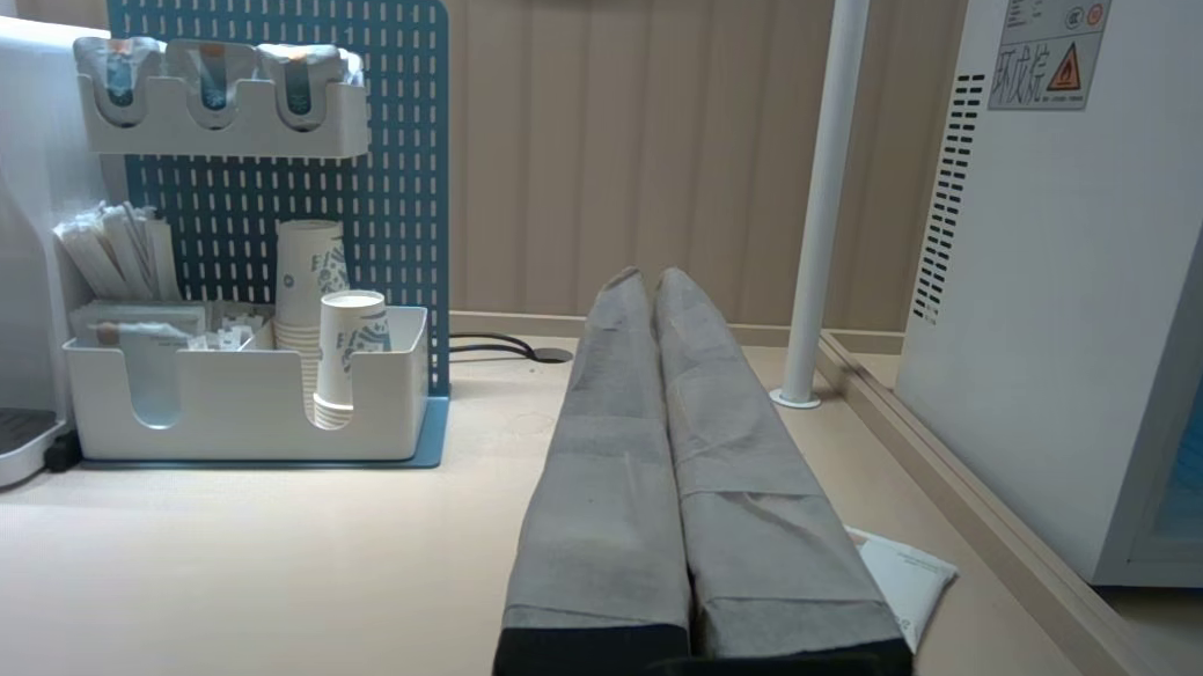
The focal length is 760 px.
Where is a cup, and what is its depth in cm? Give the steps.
Location: (356, 314)
Endpoints: (320, 346), (390, 350)
Size in the image = sqrt((390 - 320)^2 + (350 - 346)^2) = 70 px
Physical size ≈ 5.7 cm
Depth = focal length * physical size / size in the image = 760 * 5.7 / 70 = 61.9 cm
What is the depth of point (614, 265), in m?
0.99
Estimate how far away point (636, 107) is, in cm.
95.0
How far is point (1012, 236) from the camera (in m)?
0.62
